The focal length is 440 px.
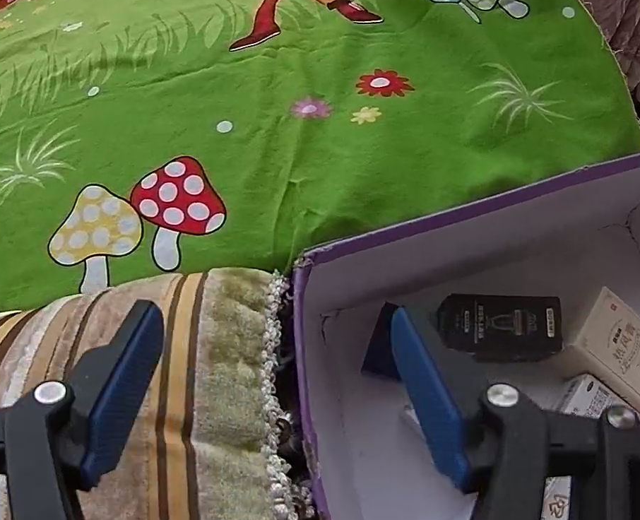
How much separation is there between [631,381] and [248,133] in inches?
11.74

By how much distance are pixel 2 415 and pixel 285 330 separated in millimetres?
143

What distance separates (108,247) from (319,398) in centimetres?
14.1

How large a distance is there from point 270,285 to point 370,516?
0.175 meters

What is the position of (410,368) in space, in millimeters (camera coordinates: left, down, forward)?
(-23, 27, 105)

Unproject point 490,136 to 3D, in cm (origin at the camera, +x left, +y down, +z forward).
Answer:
(-10.3, -7.0, 23.8)

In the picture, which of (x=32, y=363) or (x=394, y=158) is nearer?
(x=32, y=363)

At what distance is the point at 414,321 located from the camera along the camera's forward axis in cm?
11.1

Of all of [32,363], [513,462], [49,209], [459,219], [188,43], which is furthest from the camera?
[188,43]

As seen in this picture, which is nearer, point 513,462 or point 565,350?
point 513,462

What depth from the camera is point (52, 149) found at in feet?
0.858

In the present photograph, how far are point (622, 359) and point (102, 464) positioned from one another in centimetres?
29.1

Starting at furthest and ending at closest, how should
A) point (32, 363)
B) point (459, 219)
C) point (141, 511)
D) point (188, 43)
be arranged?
1. point (188, 43)
2. point (459, 219)
3. point (32, 363)
4. point (141, 511)

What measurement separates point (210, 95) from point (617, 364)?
1.075 feet

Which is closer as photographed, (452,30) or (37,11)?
(452,30)

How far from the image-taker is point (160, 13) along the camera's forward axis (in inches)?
12.61

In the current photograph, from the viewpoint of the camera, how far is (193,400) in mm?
143

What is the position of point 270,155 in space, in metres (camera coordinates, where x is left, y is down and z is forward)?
(0.028, -0.060, 0.244)

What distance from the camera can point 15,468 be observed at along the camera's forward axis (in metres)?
0.052

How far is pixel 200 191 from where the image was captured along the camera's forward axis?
238 millimetres

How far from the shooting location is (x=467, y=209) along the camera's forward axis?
0.700 feet

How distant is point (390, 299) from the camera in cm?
30.3

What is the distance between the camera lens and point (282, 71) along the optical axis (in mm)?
273
